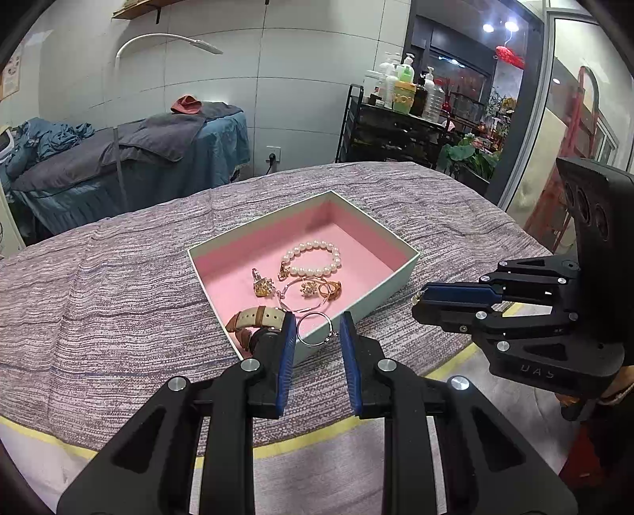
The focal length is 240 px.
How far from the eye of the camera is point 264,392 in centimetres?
6.9

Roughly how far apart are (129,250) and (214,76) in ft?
4.044

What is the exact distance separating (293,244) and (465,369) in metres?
0.250

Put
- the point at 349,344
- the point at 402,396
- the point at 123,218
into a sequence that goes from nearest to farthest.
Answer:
the point at 402,396 → the point at 349,344 → the point at 123,218

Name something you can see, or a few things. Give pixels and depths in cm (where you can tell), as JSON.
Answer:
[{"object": "thin silver hoop ring", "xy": [315, 329]}, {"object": "pearl bracelet", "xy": [315, 260]}, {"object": "tan-strapped watch", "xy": [256, 319], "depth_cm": 17.0}]

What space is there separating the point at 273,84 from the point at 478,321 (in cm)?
135.9

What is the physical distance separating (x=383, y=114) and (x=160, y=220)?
2.496ft

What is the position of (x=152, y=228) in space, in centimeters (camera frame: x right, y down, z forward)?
(-26.4, -4.3, 32.7)

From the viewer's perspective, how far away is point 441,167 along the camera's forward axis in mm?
2038

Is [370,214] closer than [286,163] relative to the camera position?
Yes

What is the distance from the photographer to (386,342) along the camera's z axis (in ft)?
0.717

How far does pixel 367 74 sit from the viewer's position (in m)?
0.790

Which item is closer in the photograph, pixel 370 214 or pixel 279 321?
pixel 279 321

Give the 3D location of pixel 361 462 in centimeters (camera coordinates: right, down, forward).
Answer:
(3.5, 16.0, 13.6)

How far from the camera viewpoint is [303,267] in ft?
0.935

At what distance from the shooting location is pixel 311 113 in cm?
115.2

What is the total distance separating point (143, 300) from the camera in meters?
0.233

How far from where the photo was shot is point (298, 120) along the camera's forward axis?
1.181 m
